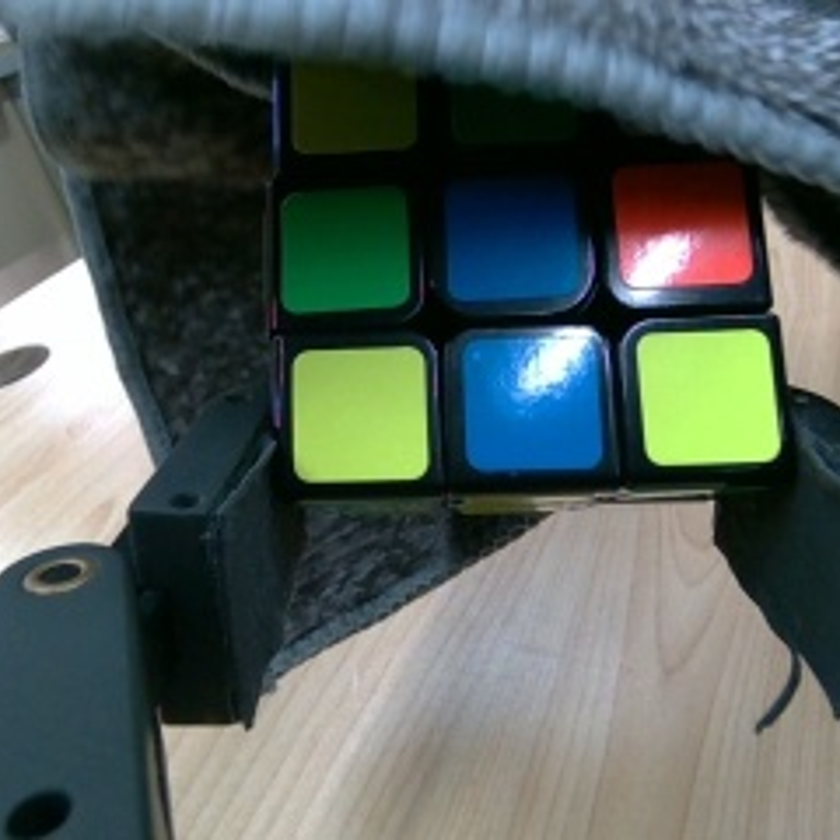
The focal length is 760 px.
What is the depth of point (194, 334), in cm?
15.4
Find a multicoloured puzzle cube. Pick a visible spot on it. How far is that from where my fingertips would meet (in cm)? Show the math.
Where the fingertips would meet: pixel (501, 470), depth ≈ 11.4 cm
Multicoloured puzzle cube: pixel (526, 341), depth ≈ 8.5 cm
Forward = object depth - fingertip depth = 8.5 - 11.4 = -2.9 cm
Right of the fingertips ≈ 0.1 cm
Down from the fingertips ≈ -1.6 cm
Distance = √(forward² + right² + down²) = √((-2.9)² + 0.1² + (-1.6)²) = 3.3 cm
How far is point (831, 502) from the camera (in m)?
0.077
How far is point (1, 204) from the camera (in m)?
1.648
